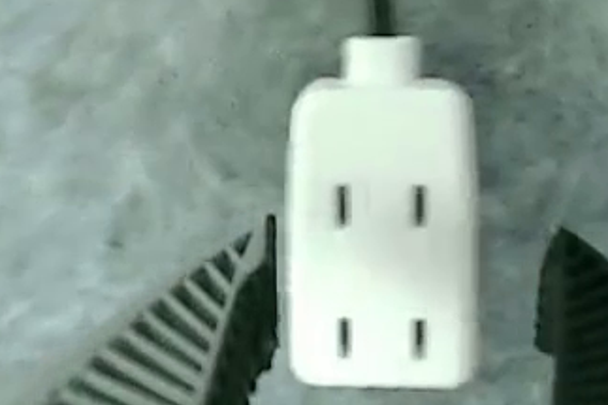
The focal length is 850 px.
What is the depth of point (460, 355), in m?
0.124
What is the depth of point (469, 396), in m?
0.142
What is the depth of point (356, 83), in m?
0.125
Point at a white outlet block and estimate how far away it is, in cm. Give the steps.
Location: (383, 234)
Endpoints: (379, 386), (383, 36)
Size in the image = sqrt((383 - 379)^2 + (386 - 36)^2) = 350 px
Actual size: about 5.1 cm
Distance from the camera = focal length * actual size / size in the image = 850 * 5.1 / 350 = 12.4 cm
